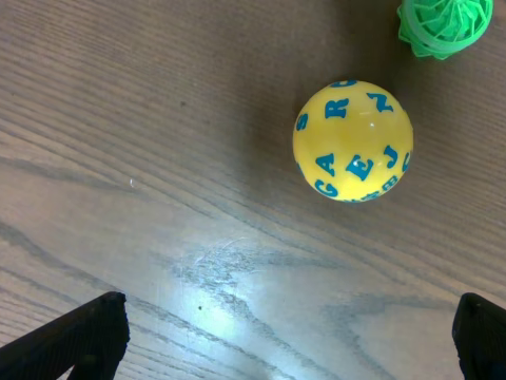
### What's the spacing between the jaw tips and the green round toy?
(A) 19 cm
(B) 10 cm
A

